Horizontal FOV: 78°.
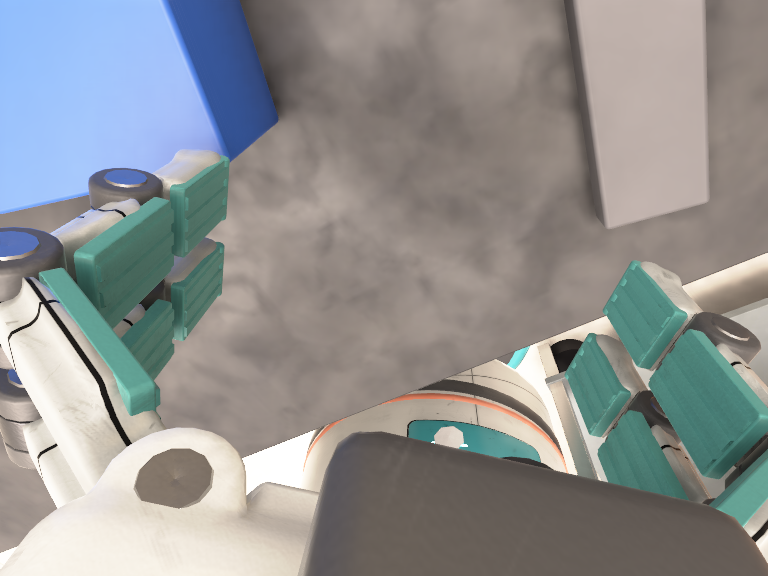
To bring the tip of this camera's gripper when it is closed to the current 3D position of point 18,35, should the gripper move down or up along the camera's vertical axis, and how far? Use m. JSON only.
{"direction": "up", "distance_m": 0.067}

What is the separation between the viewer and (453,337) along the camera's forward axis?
9.88 inches

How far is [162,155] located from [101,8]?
40 mm

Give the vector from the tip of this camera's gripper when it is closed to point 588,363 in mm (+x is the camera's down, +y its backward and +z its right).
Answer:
(28, -2, 56)

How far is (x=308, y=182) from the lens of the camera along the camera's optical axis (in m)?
0.212

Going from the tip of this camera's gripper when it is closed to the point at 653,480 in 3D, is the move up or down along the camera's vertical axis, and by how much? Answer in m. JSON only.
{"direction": "down", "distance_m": 0.049}

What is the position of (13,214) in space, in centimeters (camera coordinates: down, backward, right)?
(-3.6, -23.2, -18.2)

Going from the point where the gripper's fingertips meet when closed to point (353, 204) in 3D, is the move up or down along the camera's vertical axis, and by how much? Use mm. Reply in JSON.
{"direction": "up", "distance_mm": 34}

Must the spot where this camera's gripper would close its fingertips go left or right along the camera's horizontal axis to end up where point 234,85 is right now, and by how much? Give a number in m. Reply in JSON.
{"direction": "left", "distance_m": 0.060}

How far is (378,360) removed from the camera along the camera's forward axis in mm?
263

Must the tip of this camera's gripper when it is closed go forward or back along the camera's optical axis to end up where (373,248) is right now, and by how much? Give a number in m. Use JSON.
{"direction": "forward", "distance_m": 0.077}

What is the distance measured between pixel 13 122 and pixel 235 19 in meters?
0.079

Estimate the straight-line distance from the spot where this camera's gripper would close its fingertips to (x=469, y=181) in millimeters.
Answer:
76

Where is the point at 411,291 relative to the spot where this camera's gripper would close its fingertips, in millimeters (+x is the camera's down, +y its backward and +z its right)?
(5, -88, 4)

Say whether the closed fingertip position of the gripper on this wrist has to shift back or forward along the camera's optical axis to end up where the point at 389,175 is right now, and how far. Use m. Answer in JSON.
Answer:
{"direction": "forward", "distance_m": 0.058}

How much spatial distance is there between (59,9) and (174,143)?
0.043 meters

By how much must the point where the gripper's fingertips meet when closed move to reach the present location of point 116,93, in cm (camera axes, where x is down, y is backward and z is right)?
(-5.4, 1.0, -8.8)

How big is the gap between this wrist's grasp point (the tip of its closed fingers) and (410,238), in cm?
7.6

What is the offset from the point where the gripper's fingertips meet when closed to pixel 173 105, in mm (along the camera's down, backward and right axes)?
(-50, 10, -72)

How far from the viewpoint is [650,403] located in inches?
5.06
